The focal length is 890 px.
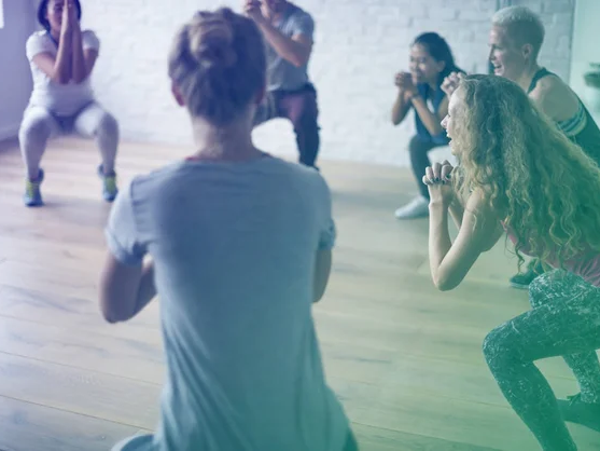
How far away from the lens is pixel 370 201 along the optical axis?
441 cm

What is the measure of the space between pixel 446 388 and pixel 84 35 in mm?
2706

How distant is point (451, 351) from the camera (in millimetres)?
2745

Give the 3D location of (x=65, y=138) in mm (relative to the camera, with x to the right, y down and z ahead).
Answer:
(-1491, -550, 5649)

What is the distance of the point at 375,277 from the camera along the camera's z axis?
11.1 ft

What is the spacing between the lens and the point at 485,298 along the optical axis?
10.4 feet

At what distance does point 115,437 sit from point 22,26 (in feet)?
13.2

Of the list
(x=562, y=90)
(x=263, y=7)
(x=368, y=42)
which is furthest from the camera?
(x=368, y=42)

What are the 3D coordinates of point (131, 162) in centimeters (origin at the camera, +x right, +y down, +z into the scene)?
(-97, -36, 512)

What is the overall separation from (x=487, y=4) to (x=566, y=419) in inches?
115

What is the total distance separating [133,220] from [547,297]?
127 cm

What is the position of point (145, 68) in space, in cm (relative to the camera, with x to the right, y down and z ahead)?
(-97, -99, 559)

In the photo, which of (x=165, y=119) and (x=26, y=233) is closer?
(x=26, y=233)

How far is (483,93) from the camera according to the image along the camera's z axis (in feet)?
6.02

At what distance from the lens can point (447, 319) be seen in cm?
298

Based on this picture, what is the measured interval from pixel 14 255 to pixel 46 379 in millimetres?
1155

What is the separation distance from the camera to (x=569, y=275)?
206cm

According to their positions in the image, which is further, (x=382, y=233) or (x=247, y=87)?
(x=382, y=233)

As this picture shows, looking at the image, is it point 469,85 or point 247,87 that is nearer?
point 247,87

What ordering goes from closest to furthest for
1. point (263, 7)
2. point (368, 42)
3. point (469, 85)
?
point (469, 85)
point (263, 7)
point (368, 42)

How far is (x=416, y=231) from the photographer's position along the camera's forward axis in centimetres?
395

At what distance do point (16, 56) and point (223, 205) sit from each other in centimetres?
490

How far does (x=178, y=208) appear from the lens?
1.12 meters
